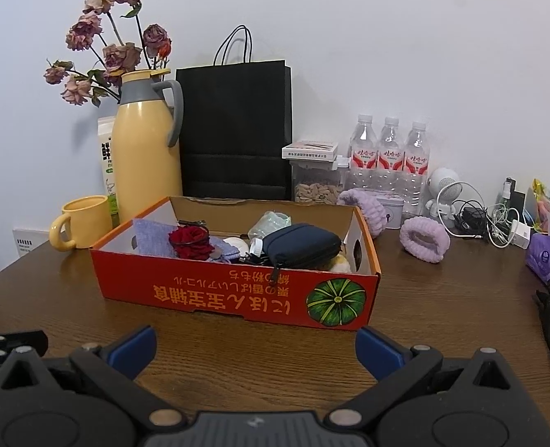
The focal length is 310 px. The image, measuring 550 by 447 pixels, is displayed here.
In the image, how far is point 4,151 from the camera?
2.950ft

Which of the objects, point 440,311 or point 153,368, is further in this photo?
point 440,311

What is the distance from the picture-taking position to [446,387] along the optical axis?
7.3 centimetres

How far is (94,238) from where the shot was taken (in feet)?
1.609

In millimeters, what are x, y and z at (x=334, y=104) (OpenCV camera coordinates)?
(141, -281, 674)

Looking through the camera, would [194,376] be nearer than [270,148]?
Yes

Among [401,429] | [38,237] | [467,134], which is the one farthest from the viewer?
[38,237]

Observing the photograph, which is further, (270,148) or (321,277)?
(270,148)

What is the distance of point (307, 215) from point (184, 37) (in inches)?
22.80

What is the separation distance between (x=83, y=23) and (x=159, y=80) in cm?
22.6

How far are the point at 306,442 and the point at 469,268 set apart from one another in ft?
1.721

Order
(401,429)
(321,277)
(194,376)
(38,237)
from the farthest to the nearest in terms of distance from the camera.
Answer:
1. (38,237)
2. (321,277)
3. (194,376)
4. (401,429)

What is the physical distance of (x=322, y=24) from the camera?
0.608 meters

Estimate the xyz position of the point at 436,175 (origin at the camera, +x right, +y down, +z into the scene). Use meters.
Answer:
(0.372, -0.117, 0.634)

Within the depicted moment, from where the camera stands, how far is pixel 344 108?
0.673 metres

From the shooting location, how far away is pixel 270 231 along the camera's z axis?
0.436 meters

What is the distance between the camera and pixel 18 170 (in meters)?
0.915

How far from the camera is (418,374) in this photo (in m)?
0.069

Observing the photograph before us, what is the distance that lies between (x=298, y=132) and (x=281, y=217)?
32.0cm

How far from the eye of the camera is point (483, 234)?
0.584 m

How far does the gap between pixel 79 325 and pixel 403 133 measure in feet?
2.396

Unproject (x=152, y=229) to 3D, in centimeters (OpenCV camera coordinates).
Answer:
(-15.9, 0.5, 37.9)

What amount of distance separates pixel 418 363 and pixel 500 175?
0.805 metres
